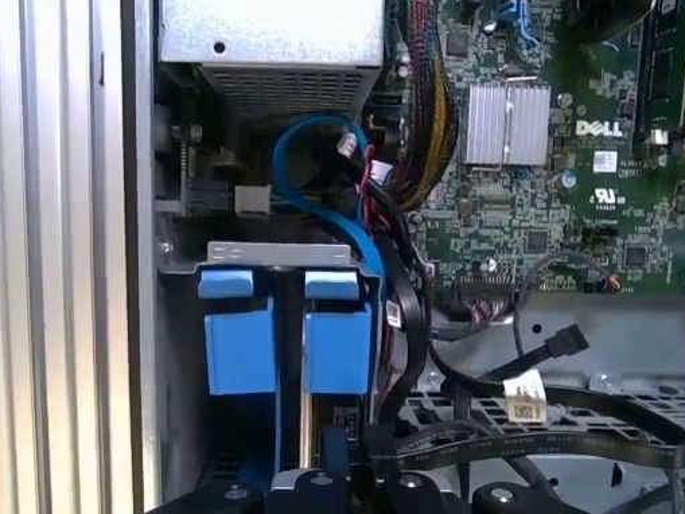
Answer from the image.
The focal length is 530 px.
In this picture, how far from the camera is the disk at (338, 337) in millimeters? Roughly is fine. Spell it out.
One hundred sixty-six millimetres
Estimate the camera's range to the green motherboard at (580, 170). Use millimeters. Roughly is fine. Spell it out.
Three hundred five millimetres
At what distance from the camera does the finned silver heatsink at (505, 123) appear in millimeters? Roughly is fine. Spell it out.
Two hundred ninety-three millimetres
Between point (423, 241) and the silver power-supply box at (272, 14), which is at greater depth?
Point (423, 241)
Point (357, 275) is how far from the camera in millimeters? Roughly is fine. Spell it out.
One hundred sixty-seven millimetres
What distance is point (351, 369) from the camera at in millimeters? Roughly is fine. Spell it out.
One hundred sixty-seven millimetres
